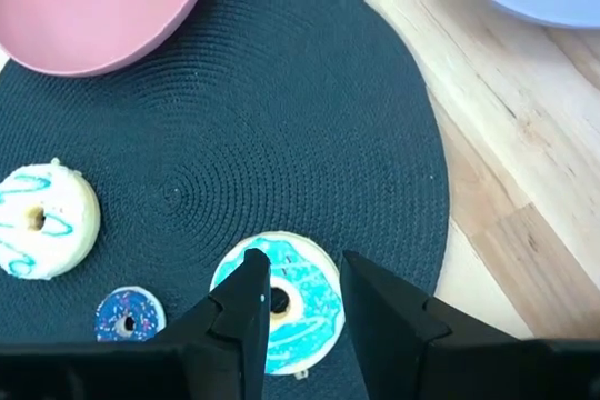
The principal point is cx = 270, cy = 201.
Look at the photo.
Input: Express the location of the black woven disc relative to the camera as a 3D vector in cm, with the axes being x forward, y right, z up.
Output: [25.4, -0.6, 4.9]
